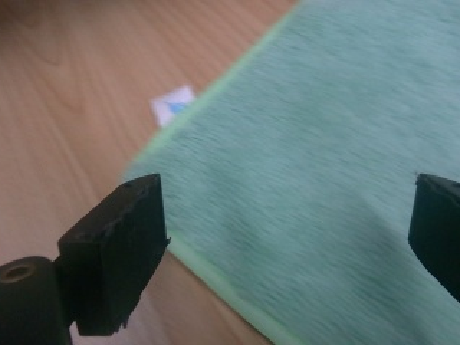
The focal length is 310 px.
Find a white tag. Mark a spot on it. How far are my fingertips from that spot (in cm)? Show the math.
Where the fingertips would meet: pixel (284, 196), depth ≈ 11.2 cm
White tag: pixel (167, 104), depth ≈ 15.5 cm
Ahead = object depth - fingertip depth = 15.5 - 11.2 = 4.3 cm
Right of the fingertips ≈ -5.4 cm
Down from the fingertips ≈ -4.3 cm
Distance = √(ahead² + right² + down²) = √(4.3² + (-5.4)² + (-4.3)²) = 8.1 cm
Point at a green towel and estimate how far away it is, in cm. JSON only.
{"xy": [384, 91], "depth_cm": 14.8}
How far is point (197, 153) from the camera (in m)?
0.141
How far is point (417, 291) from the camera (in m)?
0.110
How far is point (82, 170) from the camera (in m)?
0.142
